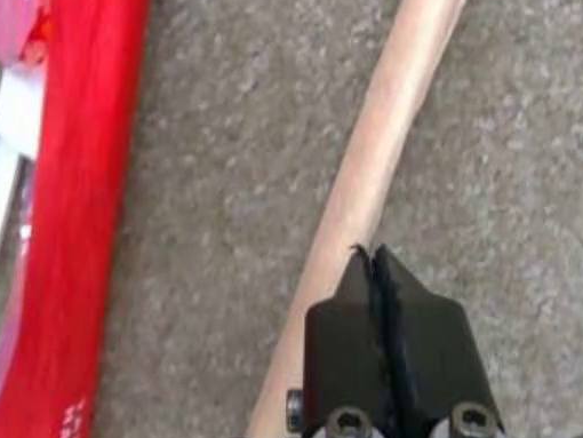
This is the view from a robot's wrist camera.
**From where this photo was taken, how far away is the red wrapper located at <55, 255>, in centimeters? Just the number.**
14.7

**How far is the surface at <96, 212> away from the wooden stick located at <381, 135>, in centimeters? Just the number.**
8.0

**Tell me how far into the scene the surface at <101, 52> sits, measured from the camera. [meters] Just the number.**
0.150

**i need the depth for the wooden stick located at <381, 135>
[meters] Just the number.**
0.156

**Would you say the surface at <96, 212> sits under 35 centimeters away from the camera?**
Yes.

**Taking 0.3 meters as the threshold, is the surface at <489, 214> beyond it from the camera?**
No.

